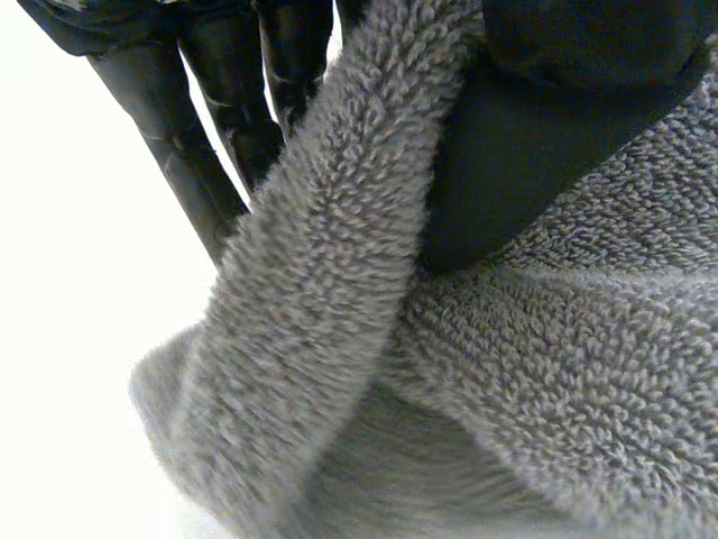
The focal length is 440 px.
Input: In this photo, does the point at x=94, y=273 lie less than 240 mm from the point the shot was taken from? Return a boolean.
Output: False
Input: Need depth of the point at x=20, y=102 from the camera. Give it in mm.
Output: 412 mm from the camera.
Input: Camera-to-point at x=66, y=129 range in mm?
Output: 432 mm from the camera.
Input: At what distance from the camera does the point at x=30, y=275 appear in mm?
Output: The point at x=30, y=275 sits about 428 mm away.
Input: How far away from the viewer does the point at x=54, y=273 sit in mm?
Output: The depth is 438 mm.
